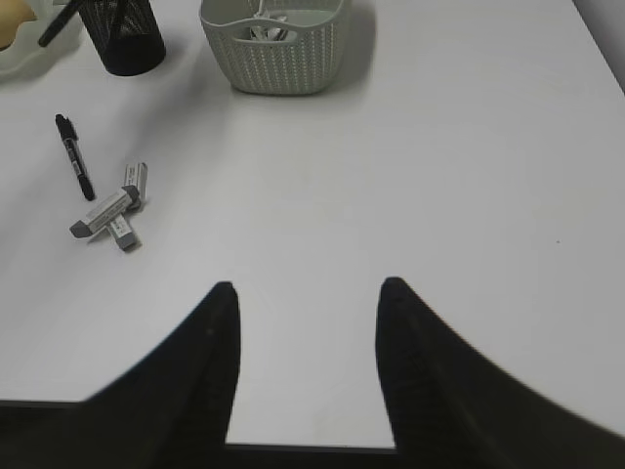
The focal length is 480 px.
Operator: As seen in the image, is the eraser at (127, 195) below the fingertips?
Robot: No.
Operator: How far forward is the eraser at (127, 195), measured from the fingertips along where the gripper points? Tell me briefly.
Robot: Approximately 0.307 m.
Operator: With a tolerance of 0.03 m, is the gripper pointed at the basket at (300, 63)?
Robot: yes
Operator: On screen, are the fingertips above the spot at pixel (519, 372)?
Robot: Yes.
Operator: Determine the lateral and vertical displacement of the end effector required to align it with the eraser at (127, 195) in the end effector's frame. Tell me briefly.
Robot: Move 0.159 m to the left and 0.090 m down.
